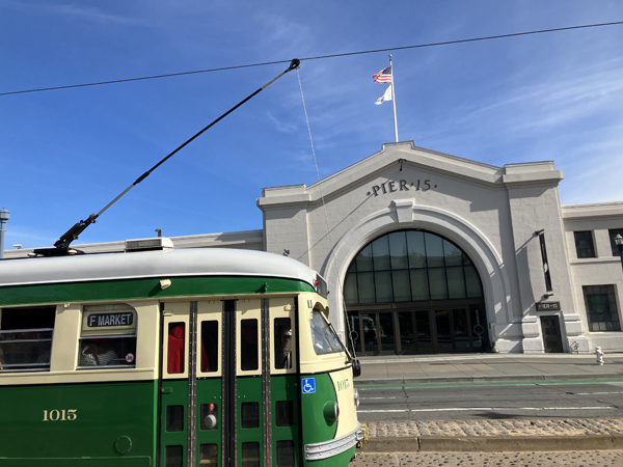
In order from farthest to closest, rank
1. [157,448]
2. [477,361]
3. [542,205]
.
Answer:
[542,205]
[477,361]
[157,448]

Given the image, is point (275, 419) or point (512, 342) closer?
point (275, 419)

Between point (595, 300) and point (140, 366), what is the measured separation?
24423 millimetres

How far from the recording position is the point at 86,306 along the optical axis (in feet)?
17.9

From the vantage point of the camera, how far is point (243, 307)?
538cm

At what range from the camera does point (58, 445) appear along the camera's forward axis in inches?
200

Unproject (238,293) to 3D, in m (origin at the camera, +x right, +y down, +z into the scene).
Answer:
(-0.86, 0.70, 5.40)

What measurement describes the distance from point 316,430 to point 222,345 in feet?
4.58

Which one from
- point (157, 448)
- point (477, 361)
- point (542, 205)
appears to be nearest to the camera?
point (157, 448)

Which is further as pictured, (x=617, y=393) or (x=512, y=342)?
(x=512, y=342)

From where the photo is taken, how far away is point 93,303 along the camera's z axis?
17.8 ft

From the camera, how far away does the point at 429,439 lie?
22.0 feet

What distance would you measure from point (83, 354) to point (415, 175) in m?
21.7

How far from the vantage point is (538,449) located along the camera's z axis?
6469 millimetres

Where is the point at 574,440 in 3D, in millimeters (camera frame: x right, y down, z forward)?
(3724, 2931, 6484)

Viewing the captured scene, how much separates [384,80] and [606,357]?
18.0 m

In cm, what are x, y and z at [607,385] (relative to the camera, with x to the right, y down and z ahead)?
(823, 422, 1272)

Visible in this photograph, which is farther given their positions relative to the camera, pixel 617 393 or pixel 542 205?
pixel 542 205

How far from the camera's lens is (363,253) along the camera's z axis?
2548 centimetres

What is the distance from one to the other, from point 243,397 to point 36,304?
9.04 feet

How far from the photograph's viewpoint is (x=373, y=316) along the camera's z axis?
2509cm

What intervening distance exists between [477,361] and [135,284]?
1797 centimetres

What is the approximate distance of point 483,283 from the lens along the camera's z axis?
78.9 ft
